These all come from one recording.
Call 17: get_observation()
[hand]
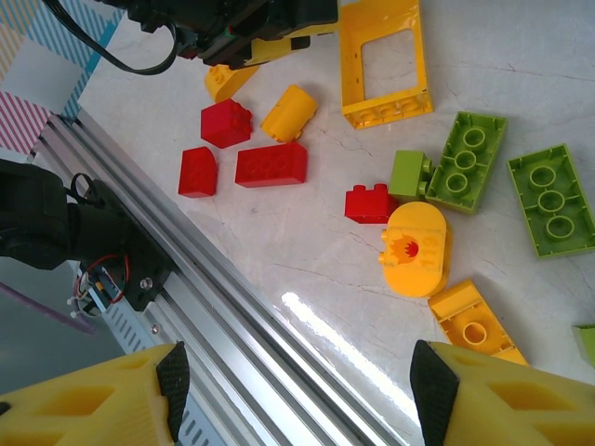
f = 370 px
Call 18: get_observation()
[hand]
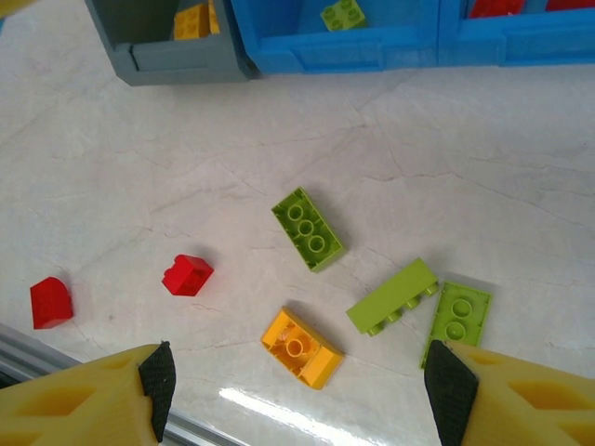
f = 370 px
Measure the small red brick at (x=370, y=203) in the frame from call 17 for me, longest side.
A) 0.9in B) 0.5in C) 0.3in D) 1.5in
D) 1.5in
